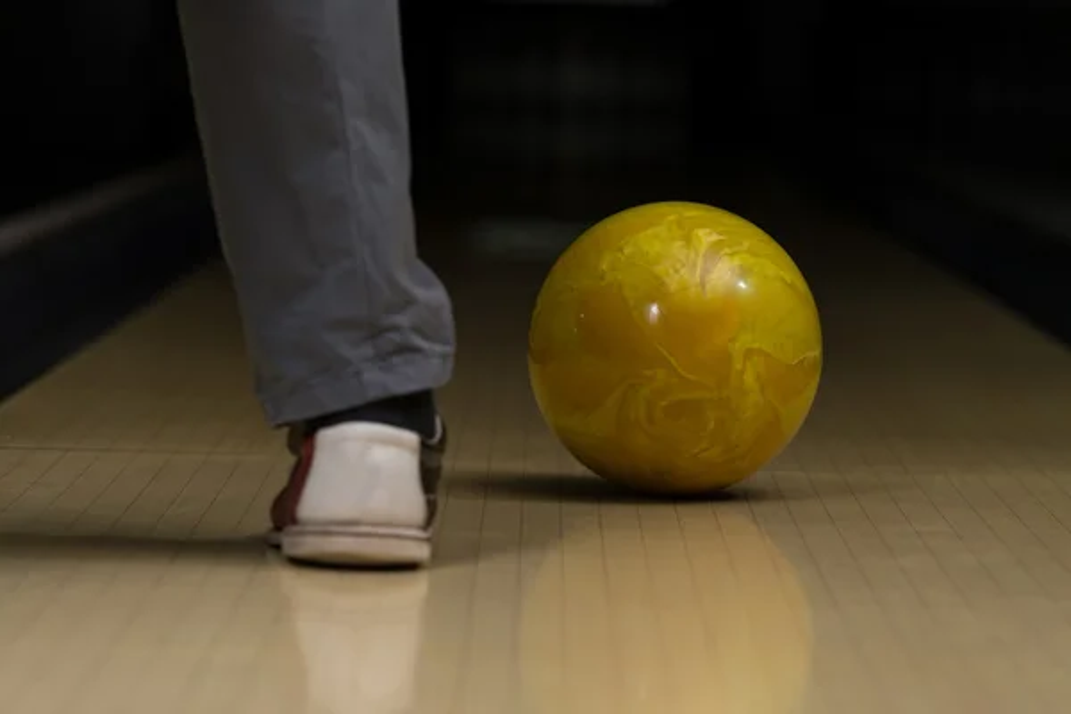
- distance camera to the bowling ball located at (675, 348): 2.12 m
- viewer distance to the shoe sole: 1.90 m
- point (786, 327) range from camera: 2.15 m
